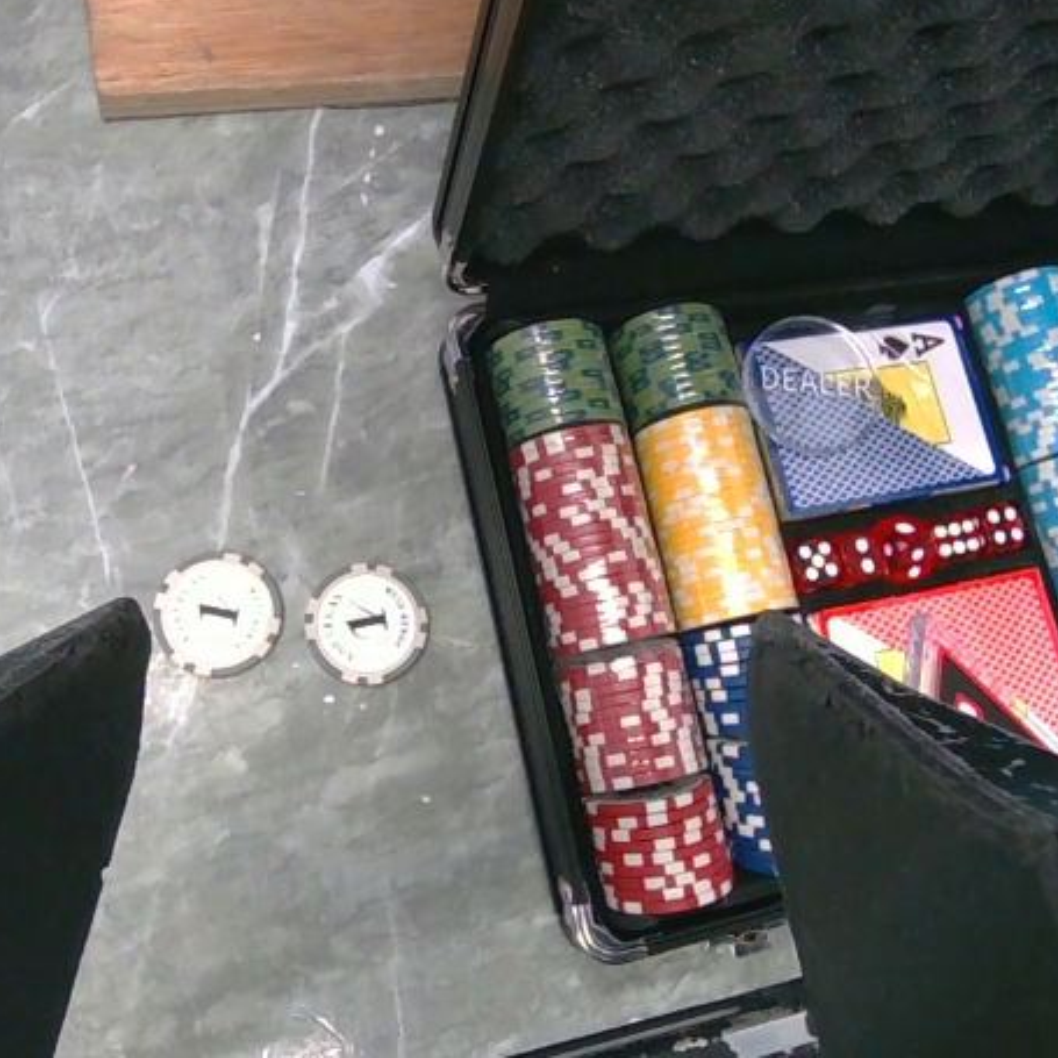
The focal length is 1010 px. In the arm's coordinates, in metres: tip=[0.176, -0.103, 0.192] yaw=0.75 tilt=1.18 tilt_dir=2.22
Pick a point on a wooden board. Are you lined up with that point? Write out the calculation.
Wooden board: pixel (233, 24)
Spot straight below the gripper: (341, 713)
Gap right in the picture: about -0.052 m
Gap up in the picture: about 0.242 m
Picture right, in the arm's axes = (cos(yaw), sin(yaw)) = (cos(0.75), sin(0.75)) = (0.732, 0.682)
Picture up, in the arm's axes = (-sin(yaw), cos(yaw)) = (-0.682, 0.732)
Move = gap right * picture right + gap up * picture up = -0.052 * (0.732, 0.682) + 0.242 * (-0.682, 0.732) = (-0.203, 0.142) m
New position = tip + move = (0.176, -0.103) + (-0.203, 0.142) = (-0.027, 0.039) m
Length of the move = sqrt((-0.203)^2 + 0.142^2) = 0.248 m
Lined up (within 0.02 m)? 0.248 >= 0.02, so no
